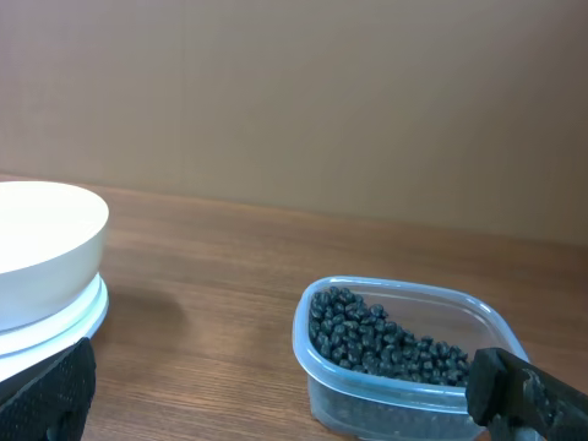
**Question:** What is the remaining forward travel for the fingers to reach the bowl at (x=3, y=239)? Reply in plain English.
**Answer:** 25.6 cm forward.

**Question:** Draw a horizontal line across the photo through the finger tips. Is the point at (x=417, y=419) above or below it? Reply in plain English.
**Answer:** In the photo, the point at (x=417, y=419) is below the finger tips.

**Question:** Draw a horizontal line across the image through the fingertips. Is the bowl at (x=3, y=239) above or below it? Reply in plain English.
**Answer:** In the image, the bowl at (x=3, y=239) is above the fingertips.

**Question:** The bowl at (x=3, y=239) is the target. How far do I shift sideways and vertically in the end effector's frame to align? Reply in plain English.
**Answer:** You'd move 27.1 cm to the left and 10.0 cm down.

